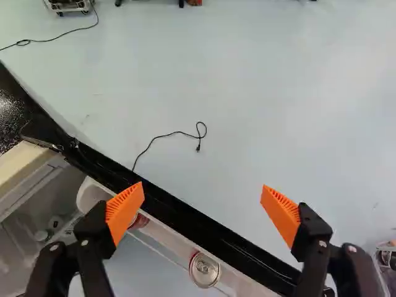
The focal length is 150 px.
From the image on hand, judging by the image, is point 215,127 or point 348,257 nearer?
point 348,257

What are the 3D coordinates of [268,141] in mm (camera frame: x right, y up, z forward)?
(566, 124, 1282)

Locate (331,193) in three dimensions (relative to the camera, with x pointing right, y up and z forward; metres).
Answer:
(1.010, -0.295, 1.151)

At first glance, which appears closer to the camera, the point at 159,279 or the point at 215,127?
the point at 159,279

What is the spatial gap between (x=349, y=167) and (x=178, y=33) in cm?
235.3

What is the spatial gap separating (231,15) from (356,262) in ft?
9.846

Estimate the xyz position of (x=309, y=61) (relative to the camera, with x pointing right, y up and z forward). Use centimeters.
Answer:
(132.1, 119.1, 180.7)

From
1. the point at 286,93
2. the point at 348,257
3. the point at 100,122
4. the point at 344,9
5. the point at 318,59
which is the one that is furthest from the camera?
the point at 344,9

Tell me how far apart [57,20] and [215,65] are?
2134 millimetres

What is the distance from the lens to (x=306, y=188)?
3.776 ft

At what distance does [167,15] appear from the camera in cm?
201.8

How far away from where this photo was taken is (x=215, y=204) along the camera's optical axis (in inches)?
41.12

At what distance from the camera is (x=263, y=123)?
1358mm

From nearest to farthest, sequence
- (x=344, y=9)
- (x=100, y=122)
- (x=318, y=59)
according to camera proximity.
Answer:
1. (x=100, y=122)
2. (x=318, y=59)
3. (x=344, y=9)

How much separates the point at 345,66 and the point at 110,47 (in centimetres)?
287.3

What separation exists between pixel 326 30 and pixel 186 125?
2779 mm

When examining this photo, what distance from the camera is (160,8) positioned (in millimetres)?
2083

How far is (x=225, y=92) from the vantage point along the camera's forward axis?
1478mm

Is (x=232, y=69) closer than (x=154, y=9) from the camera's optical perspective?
Yes

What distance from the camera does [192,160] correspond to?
115.9 cm

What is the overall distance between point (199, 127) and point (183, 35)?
139.6cm

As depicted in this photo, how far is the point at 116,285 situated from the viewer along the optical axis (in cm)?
78.2

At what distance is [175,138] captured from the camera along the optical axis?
4.023ft
